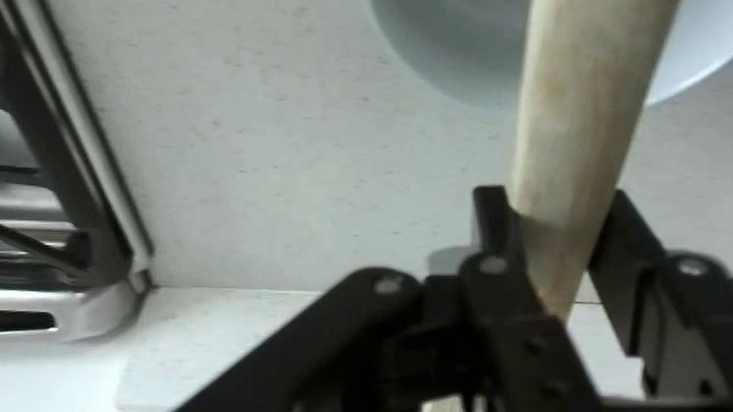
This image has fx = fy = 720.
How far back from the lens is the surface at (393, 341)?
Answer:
11.5 centimeters
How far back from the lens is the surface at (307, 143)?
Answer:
47.3 centimeters
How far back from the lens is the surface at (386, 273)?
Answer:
12.2 centimeters
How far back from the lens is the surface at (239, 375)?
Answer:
10.1 centimeters
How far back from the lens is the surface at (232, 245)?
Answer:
57.6 centimeters
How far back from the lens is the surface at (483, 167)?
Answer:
48.3 centimeters
